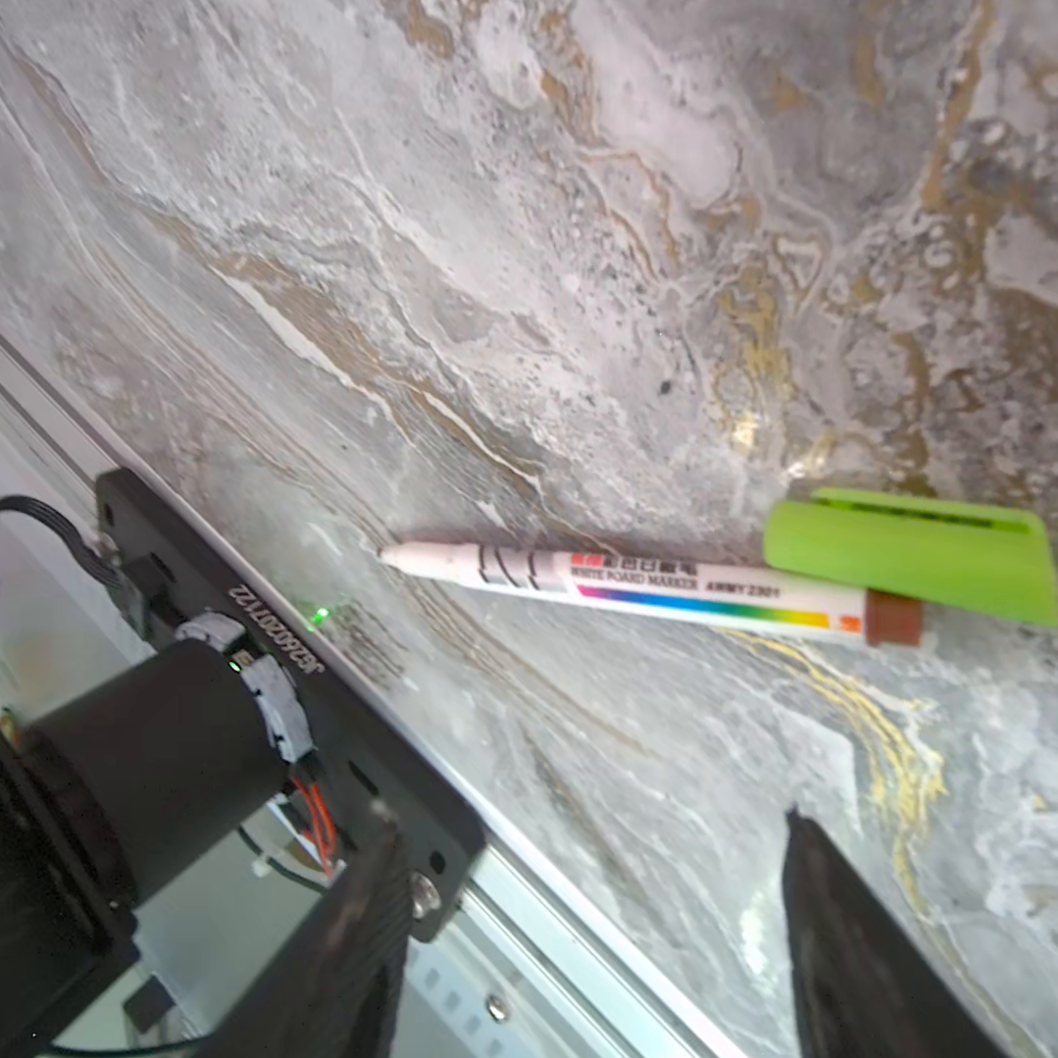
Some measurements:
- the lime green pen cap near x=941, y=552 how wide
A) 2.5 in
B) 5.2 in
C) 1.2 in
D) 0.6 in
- D
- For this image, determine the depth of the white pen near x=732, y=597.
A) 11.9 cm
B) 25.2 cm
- A
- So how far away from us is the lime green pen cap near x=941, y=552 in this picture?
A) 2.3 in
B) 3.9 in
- B
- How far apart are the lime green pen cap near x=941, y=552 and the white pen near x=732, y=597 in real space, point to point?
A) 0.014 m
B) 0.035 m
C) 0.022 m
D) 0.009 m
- B
